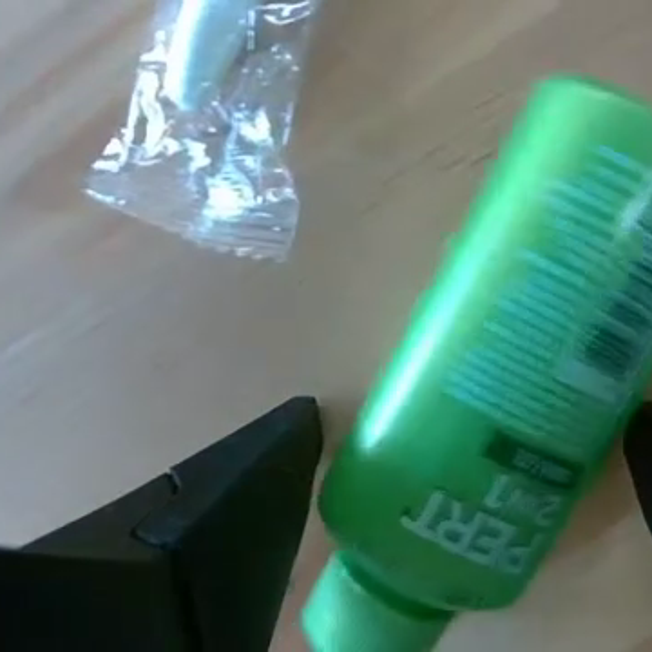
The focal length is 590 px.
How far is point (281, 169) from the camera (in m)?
0.102
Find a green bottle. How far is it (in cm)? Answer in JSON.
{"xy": [614, 207], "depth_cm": 8.1}
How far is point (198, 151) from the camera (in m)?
0.100
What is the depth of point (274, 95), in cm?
10.0
